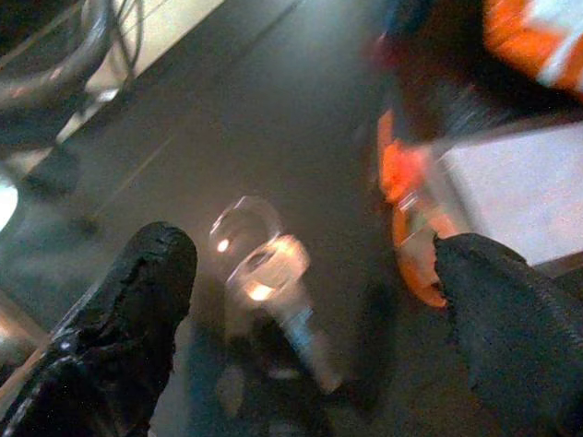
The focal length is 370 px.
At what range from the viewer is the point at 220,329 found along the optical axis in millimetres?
130

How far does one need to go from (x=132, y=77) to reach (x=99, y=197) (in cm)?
5.7

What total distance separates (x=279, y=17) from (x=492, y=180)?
119 millimetres

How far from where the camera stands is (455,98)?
158 millimetres

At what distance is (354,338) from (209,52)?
13.6 cm

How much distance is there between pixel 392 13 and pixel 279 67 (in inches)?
2.43

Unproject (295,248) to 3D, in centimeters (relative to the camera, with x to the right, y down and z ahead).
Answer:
(0.1, 1.1, 13.7)

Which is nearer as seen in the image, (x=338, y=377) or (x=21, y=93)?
(x=338, y=377)

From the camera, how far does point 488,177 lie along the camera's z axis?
0.458 ft

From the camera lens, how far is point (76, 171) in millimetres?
147

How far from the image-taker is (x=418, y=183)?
0.138m

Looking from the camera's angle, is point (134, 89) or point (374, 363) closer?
point (374, 363)

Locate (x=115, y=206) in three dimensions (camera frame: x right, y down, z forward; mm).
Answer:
(-68, -4, 143)

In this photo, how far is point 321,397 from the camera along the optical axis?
124 millimetres

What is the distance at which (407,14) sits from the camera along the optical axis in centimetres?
17.3

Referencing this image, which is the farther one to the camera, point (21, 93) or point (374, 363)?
point (21, 93)

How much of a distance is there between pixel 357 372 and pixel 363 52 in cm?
13.4

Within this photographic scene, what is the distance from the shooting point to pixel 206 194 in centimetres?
14.4

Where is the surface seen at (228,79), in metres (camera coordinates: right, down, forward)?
(-0.028, -0.061, 0.161)

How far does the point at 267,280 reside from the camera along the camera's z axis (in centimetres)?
13.3

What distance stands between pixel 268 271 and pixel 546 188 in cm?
10.9
